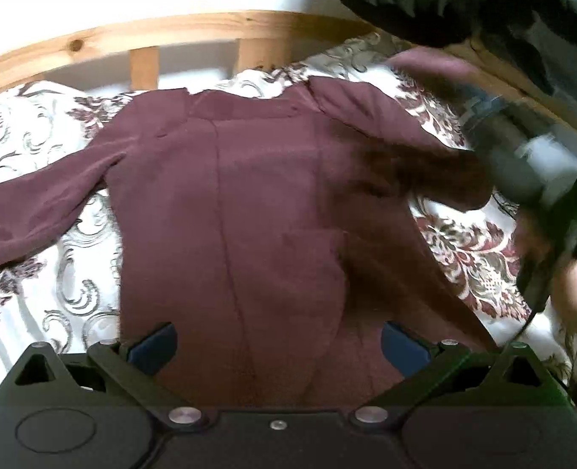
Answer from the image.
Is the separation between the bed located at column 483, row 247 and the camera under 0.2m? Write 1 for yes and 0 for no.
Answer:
0
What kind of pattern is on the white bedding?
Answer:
Swirling floral scrollwork.
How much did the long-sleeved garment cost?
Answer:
Can't tell from the photo.
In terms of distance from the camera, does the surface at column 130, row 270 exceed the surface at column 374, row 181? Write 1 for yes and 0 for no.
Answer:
0
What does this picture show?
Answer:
A dark maroon long-sleeved garment is spread out on a bed with patterned white bedding and a wooden frame, with black gripper parts with blue pads in the foreground and a blurry dark device at the right.
